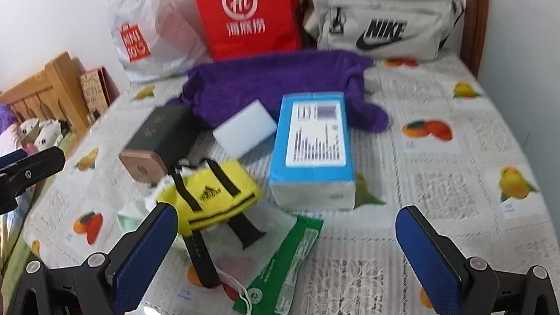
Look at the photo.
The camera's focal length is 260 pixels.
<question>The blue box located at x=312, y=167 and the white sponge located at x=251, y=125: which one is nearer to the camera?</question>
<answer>the blue box</answer>
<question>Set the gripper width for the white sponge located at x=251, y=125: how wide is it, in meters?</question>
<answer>0.053 meters</answer>
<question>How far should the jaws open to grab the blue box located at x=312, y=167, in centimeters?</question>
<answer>8.6 centimeters</answer>
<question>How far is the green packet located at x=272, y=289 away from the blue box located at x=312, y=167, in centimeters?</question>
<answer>13.2 centimeters</answer>
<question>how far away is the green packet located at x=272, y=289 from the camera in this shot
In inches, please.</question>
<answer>8.7 inches</answer>
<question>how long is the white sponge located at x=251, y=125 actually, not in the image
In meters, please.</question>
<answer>0.079 meters</answer>
